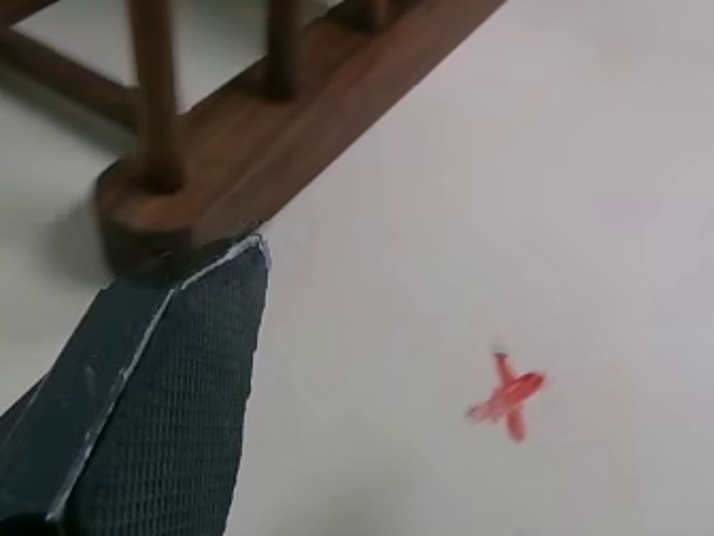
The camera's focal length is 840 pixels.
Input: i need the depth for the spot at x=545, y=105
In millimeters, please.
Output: 230 mm.
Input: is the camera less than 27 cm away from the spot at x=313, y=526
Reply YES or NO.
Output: YES.
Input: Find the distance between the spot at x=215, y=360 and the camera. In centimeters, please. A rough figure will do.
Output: 9 cm.
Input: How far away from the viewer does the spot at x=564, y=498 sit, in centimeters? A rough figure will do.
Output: 15 cm.
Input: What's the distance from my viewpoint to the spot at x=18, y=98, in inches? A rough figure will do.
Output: 8 in.
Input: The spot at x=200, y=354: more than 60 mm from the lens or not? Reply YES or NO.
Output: YES.
